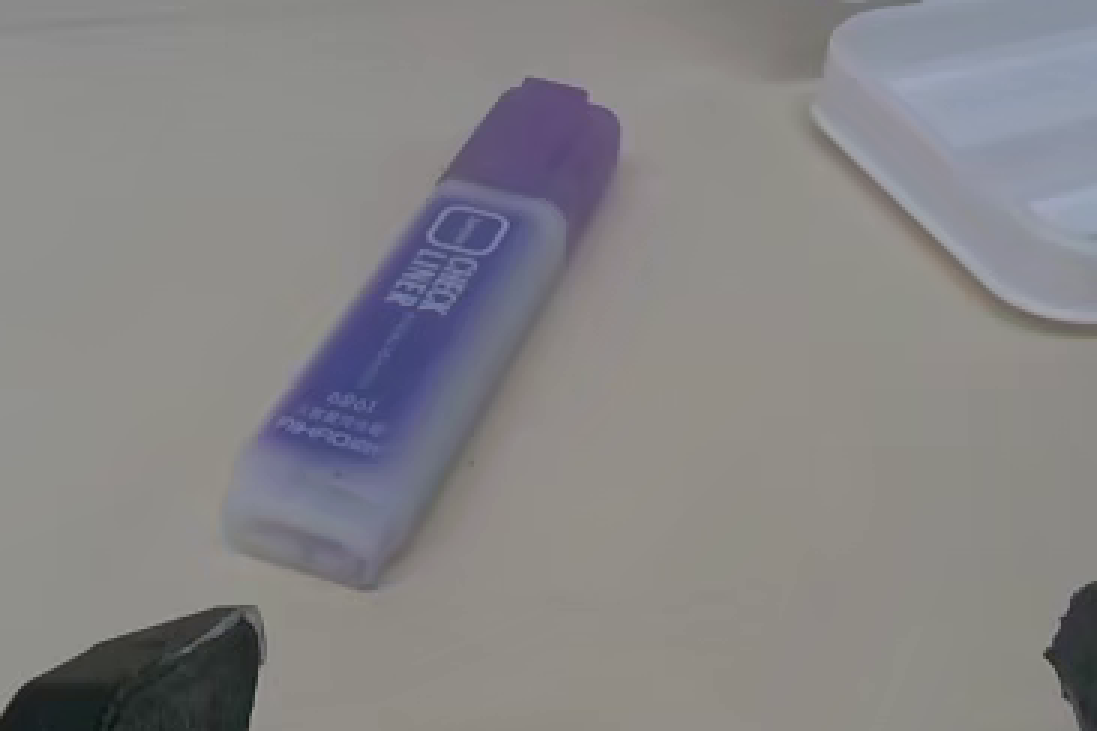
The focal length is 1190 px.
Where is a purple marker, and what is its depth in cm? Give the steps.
Location: (424, 325)
Endpoints: (361, 287), (498, 379)
Apparent span = sqrt((498 - 361)**2 + (379 - 287)**2) = 165 px
Physical span ~ 2.5 cm
Distance from the camera = focal length * physical span / apparent span = 1190 * 2.5 / 165 = 18.0 cm
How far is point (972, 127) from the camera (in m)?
0.235
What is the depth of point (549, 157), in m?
0.206
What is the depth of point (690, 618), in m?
0.156
